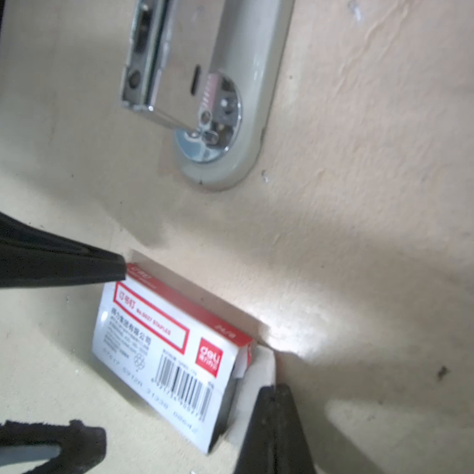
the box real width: 0.04 m
